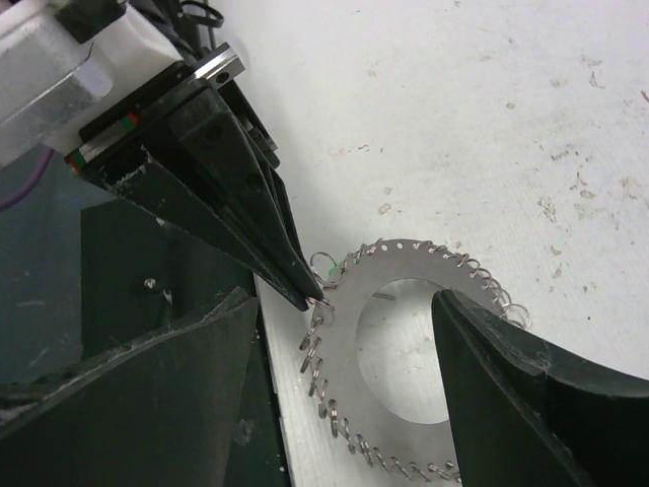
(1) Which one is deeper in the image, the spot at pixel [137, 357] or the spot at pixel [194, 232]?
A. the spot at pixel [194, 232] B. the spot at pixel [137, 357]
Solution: A.
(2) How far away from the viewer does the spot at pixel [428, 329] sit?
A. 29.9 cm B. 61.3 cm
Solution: A.
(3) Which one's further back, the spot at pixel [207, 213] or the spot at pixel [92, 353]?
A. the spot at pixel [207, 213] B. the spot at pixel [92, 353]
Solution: B.
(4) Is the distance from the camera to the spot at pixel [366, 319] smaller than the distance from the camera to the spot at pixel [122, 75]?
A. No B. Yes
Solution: A.
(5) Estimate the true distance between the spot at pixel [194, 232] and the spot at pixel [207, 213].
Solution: 1.1 cm
